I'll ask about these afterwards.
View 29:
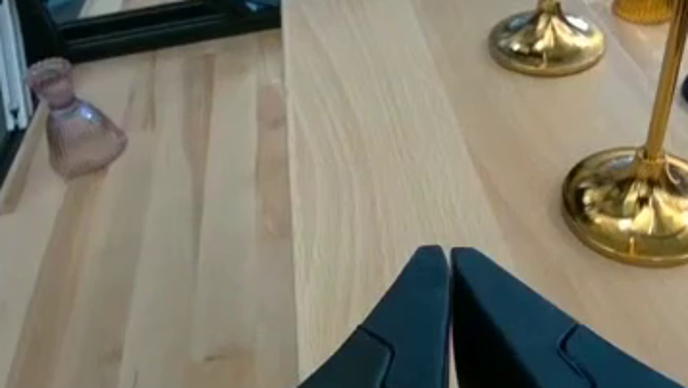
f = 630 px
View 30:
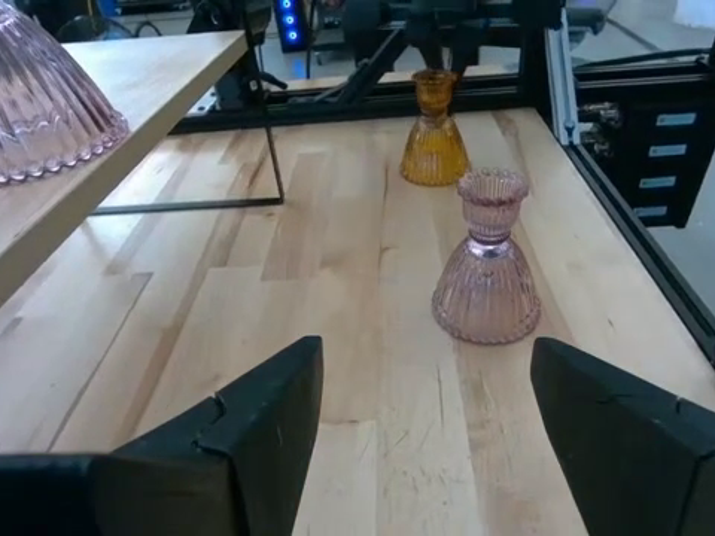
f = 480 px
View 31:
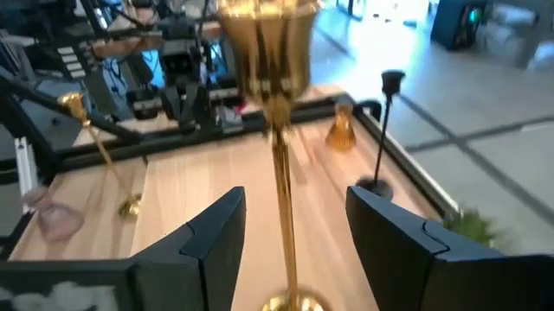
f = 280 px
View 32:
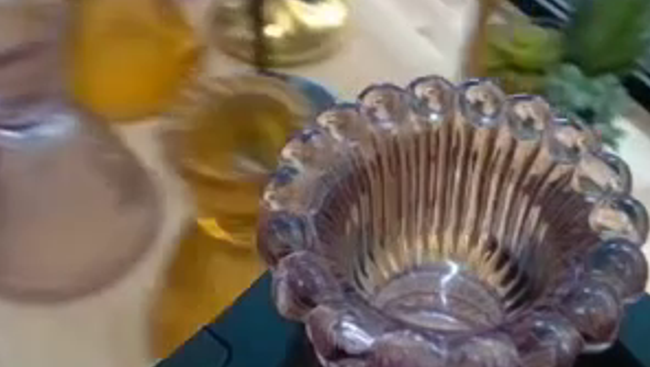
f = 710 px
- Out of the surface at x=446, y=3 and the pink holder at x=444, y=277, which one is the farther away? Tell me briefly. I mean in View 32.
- The surface at x=446, y=3 is farther.
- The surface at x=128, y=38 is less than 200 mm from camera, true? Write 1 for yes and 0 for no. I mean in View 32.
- 0
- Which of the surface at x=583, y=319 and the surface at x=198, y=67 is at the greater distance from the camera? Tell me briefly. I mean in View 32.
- The surface at x=198, y=67 is the farther one.
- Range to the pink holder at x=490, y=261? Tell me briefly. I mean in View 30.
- Roughly 276 mm.
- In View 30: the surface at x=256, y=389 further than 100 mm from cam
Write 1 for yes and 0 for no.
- 0
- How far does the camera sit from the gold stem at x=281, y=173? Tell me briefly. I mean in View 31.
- I'd estimate 118 mm.
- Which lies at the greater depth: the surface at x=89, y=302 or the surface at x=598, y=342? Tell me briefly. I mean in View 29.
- The surface at x=89, y=302 is farther.
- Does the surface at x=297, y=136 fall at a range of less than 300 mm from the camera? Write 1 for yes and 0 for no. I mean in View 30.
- 0
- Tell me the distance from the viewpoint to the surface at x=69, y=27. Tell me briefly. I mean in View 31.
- The surface at x=69, y=27 sits about 1520 mm away.
